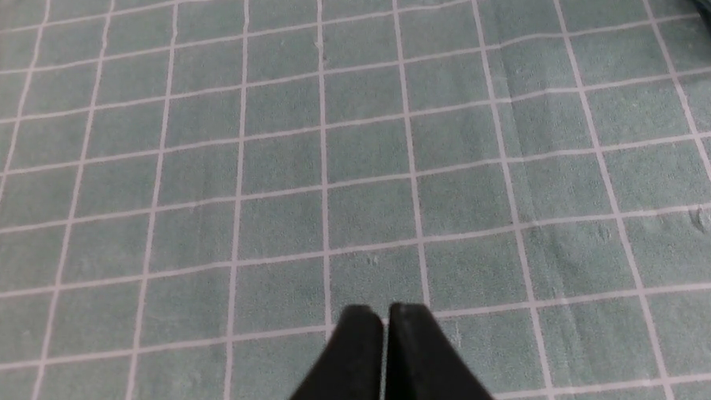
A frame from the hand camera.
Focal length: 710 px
Operator: What's the depth of the spot at column 586, row 241 in this frame (centimeters)?
Robot: 33.8cm
Operator: Estimate how far from the lens the spot at column 55, row 11 is. (in centimeters)
Robot: 48.6cm
Operator: What is the distance between the camera and the spot at column 699, row 254 (centimeters)?
Robot: 32.6cm
Operator: Which lies at the greater depth: the spot at column 363, row 87 or the spot at column 420, row 295?
Robot: the spot at column 363, row 87
Operator: How far are the spot at column 420, row 295 and the spot at column 699, row 254 from each other (centimeters)?
Robot: 12.8cm
Operator: Give me the direct distance from the spot at column 266, row 7 to the spot at column 55, row 11. (in centimeters)
Robot: 15.0cm
Operator: Depth of the spot at column 266, row 7 from the viewer (centimeters)?
Robot: 45.4cm
